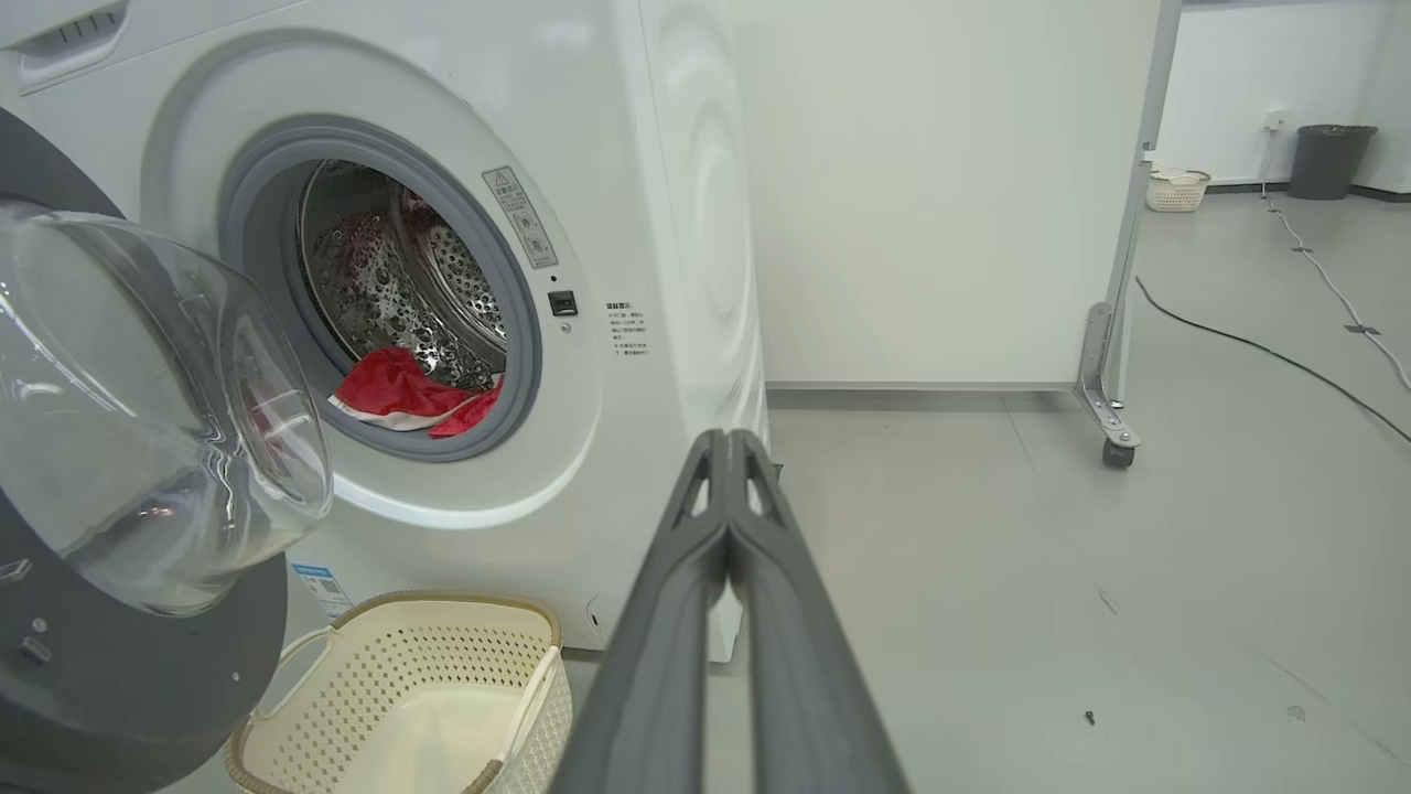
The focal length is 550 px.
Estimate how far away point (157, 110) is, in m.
0.41
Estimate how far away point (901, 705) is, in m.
0.55
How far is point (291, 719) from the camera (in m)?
0.49
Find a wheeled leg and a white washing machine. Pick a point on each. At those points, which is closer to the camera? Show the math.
Wheeled leg: pixel (1119, 450), depth ~ 79.8 cm
White washing machine: pixel (261, 119), depth ~ 40.0 cm
Comparison: 40.0 < 79.8
Closer: white washing machine
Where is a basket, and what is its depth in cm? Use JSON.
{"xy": [428, 704], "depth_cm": 60.4}
